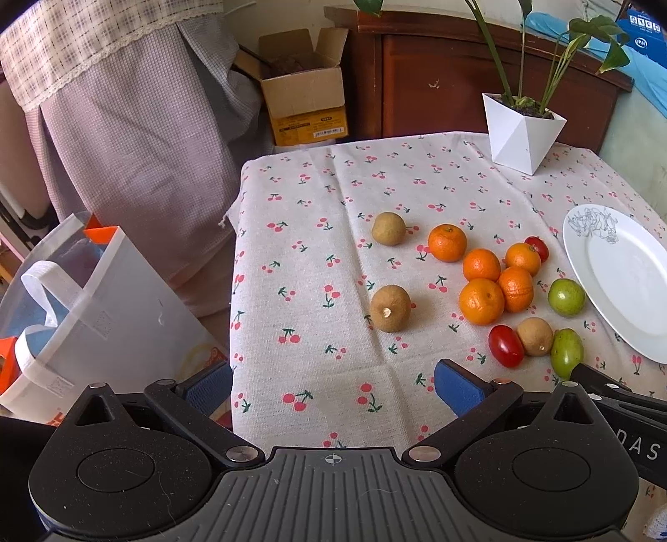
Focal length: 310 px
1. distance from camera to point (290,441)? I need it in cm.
16.2
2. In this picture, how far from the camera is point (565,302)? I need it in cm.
18.6
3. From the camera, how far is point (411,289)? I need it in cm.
22.3
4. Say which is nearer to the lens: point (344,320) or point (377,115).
point (344,320)
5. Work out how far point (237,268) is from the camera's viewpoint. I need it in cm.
24.6
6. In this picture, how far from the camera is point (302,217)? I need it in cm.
27.8
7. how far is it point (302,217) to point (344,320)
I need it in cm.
11.7
